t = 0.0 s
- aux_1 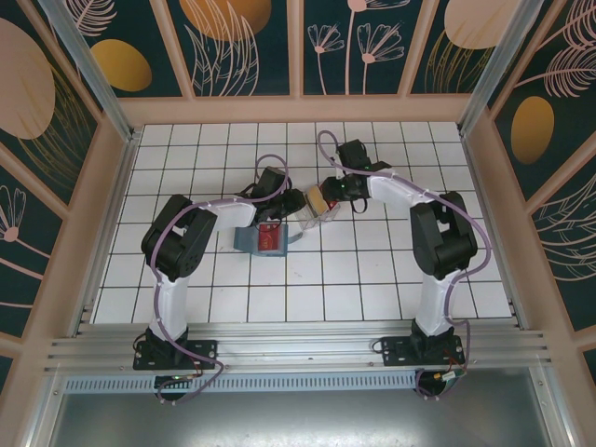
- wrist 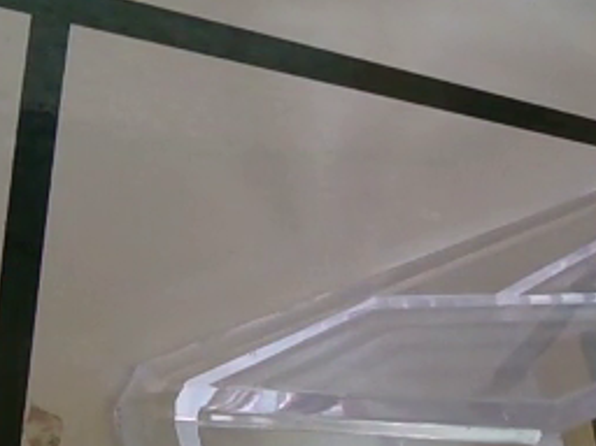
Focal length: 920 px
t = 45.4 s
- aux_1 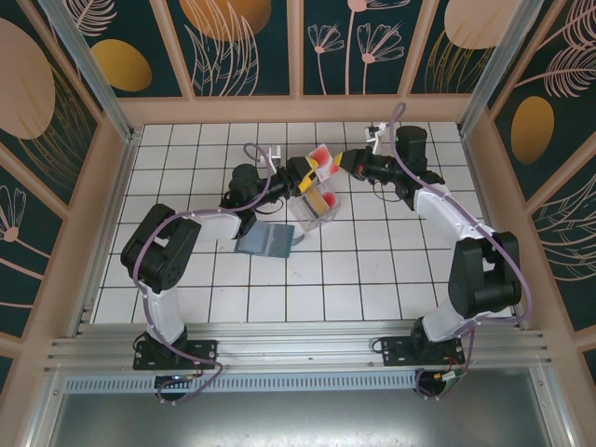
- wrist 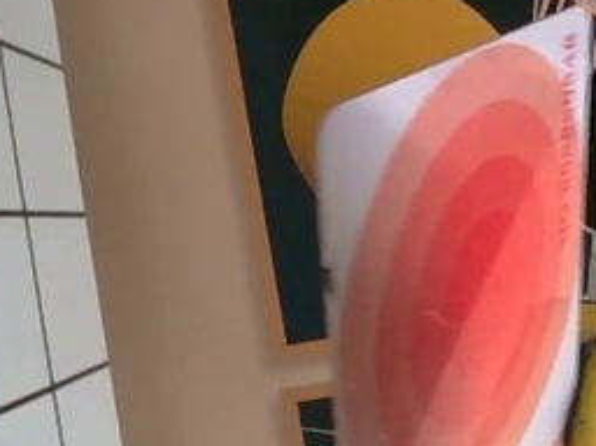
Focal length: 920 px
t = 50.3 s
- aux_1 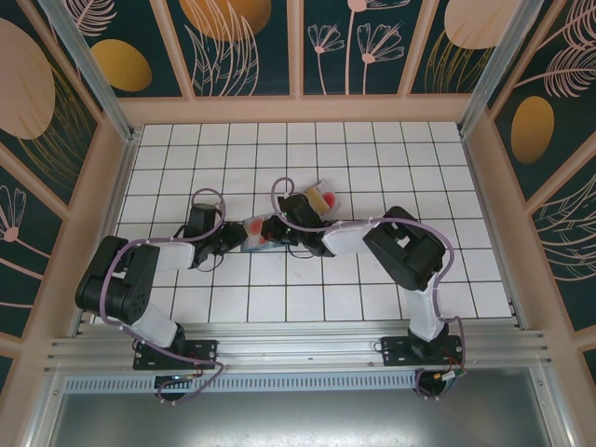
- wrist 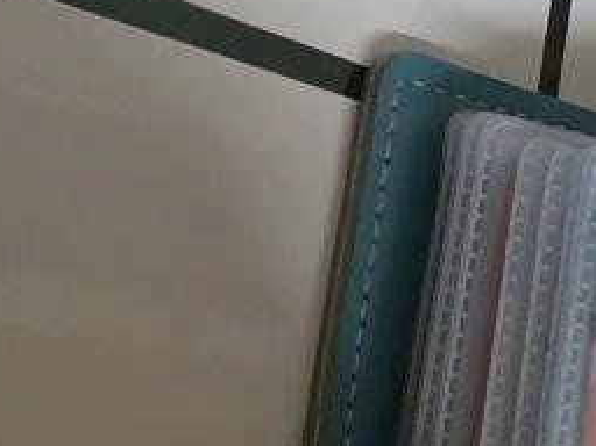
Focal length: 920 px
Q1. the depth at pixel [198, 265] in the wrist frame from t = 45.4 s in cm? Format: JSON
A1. {"answer_cm": 67.8}

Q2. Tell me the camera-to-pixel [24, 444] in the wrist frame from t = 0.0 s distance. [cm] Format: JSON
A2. {"answer_cm": 9.5}

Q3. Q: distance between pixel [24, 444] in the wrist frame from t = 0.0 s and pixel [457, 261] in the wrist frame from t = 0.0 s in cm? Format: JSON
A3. {"answer_cm": 6.0}

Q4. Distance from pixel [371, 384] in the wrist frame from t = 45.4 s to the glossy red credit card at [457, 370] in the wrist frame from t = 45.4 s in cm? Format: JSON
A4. {"answer_cm": 1.7}

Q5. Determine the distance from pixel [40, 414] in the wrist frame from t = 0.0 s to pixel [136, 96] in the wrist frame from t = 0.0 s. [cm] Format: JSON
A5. {"answer_cm": 3.5}

